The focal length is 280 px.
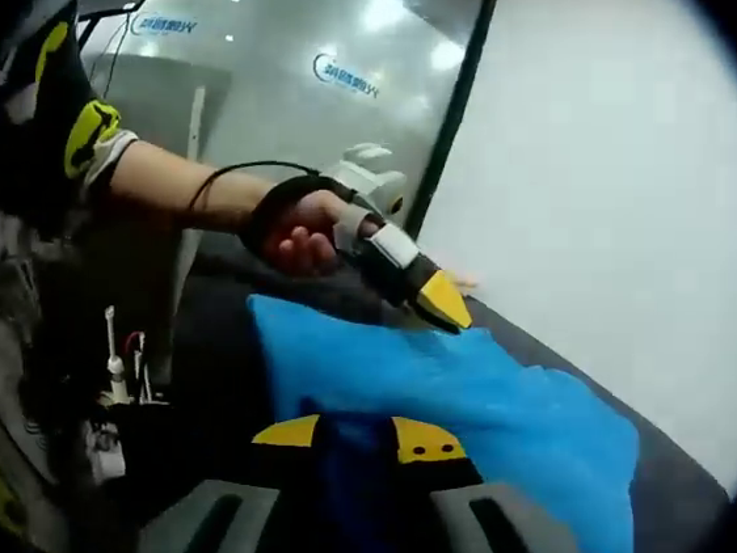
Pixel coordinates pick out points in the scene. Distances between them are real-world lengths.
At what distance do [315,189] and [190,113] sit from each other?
2.292 ft

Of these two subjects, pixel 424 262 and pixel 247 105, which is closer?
pixel 424 262

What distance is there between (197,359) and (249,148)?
75.1 cm

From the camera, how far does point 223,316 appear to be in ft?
0.66

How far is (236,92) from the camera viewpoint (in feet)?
2.01

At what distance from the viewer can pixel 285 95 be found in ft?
2.23

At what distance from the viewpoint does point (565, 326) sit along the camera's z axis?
52.6cm

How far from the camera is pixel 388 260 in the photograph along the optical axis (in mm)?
203

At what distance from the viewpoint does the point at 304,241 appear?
23.4 centimetres

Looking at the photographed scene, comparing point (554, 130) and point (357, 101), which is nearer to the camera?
point (554, 130)

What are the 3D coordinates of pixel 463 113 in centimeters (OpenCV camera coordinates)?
(38.3, -65.7, 92.4)

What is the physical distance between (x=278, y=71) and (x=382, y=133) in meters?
0.41

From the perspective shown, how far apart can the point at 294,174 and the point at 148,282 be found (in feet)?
2.02

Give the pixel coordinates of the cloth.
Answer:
(466, 396)

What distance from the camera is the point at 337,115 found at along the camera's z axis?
2.552 feet

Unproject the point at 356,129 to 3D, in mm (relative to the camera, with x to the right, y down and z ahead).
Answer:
(-38, -489, 823)

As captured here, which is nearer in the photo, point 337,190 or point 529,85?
point 337,190

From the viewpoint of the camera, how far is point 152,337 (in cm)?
78.1
